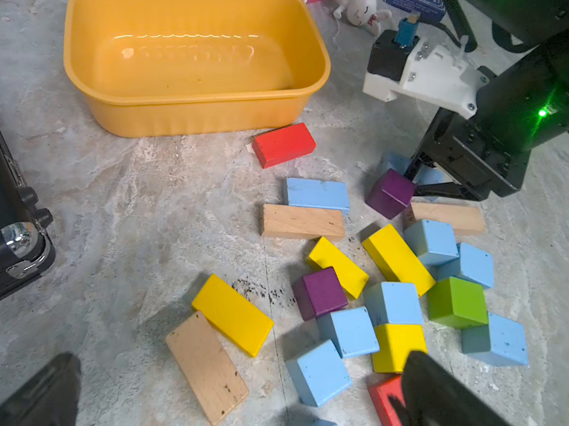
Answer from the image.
Of the yellow tub seen at [190, 56] and the blue brick seen at [318, 372], the object with the smaller distance to the gripper's fingertips is the blue brick.
If the blue brick seen at [318, 372] were picked up and set down at the wooden brick seen at [213, 376], it would have traveled across the image to the left.
Vertical direction of the wooden brick seen at [213, 376] from the yellow tub seen at [190, 56] in the frame: down
Pushing the yellow tub seen at [190, 56] to the wooden brick seen at [213, 376] moves it, in depth from the camera, closer
